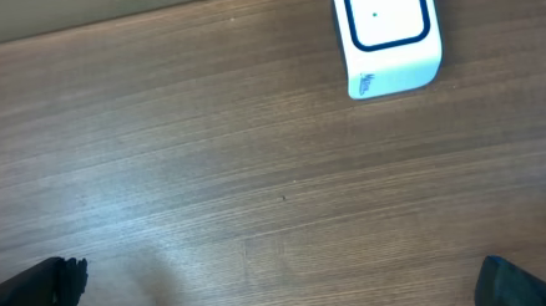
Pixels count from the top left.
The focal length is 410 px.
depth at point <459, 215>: 15.3 inches
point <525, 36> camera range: 16.6 inches
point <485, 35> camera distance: 16.9 inches
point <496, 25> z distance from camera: 16.9 inches
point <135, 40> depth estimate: 19.1 inches
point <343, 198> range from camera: 16.1 inches
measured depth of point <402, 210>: 15.7 inches
